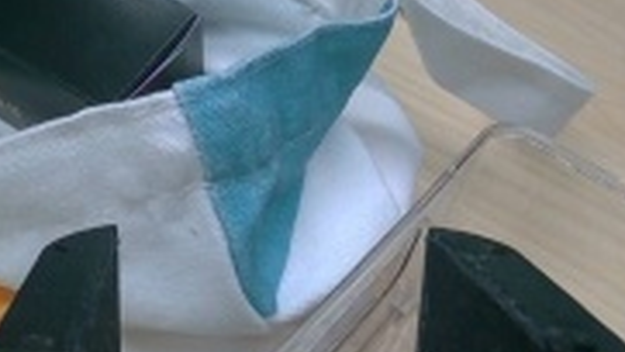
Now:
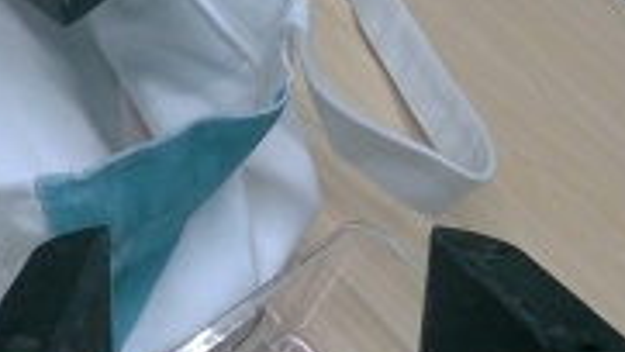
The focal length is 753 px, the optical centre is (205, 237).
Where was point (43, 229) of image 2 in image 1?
[188, 145]
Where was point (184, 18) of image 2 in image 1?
out of view
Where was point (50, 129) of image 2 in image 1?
hidden
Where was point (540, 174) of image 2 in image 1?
[616, 110]
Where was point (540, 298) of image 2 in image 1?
on the gripper
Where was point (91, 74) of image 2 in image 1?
hidden
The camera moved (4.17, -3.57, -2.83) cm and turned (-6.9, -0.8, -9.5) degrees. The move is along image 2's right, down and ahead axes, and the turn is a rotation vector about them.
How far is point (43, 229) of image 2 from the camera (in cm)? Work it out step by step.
Match in image 1: (188, 145)
Lens distortion: small
With the camera's turn undone = (188, 145) rotated by (6.9, 0.8, 9.5) degrees = (222, 51)
Parallax in x = 222 - 43 = 179 px
Pixels from centre = 222 - 205 = 17 px
Depth = (focal length × move right - pixels from centre × move ahead) / parallax = (753 × 4.17 - 17 × (-2.83)) / 179 = (3140.01 - (-48.11)) / 179 = 3188.12 / 179 = 17.8 cm
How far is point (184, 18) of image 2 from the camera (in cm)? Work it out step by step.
Match in image 1: out of view, so can't triangulate
Estimated depth ≈ 27.9 cm
